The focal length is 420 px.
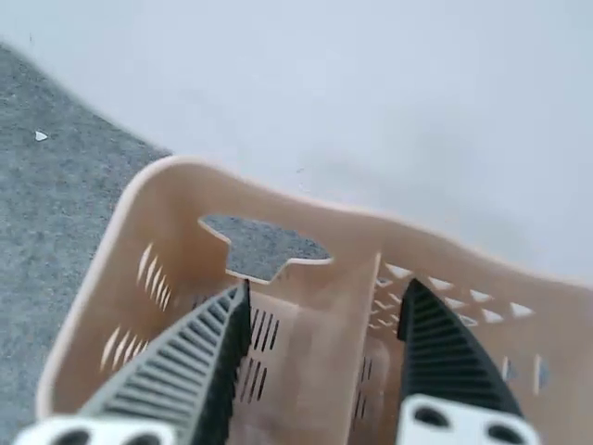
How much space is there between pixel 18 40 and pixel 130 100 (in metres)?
0.101

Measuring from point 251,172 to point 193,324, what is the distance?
0.212 meters

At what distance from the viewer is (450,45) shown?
1.180ft

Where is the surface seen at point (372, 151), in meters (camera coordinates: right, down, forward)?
(0.058, -0.057, 0.320)

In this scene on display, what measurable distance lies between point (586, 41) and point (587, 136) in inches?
4.14

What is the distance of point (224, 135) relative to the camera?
0.313 meters

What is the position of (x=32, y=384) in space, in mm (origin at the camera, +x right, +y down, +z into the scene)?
(-145, 87, 230)

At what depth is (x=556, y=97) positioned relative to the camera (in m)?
0.359

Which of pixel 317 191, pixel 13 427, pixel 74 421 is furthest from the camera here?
pixel 317 191

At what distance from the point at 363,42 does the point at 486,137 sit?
0.128 m

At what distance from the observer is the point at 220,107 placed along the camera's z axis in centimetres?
31.8

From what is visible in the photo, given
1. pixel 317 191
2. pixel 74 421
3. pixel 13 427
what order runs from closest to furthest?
pixel 74 421
pixel 13 427
pixel 317 191

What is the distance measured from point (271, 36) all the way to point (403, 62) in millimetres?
111

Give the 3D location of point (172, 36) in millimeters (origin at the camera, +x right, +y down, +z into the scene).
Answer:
(-95, -146, 323)

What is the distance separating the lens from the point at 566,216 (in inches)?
12.65

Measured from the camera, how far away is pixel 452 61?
1.165 feet

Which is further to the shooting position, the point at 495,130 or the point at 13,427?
the point at 495,130

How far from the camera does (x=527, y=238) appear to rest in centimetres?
31.4

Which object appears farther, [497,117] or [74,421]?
[497,117]

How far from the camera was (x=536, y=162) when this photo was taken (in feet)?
1.101

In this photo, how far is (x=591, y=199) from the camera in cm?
33.0

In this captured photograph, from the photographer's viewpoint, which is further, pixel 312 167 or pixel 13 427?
pixel 312 167

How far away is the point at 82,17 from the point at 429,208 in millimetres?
299
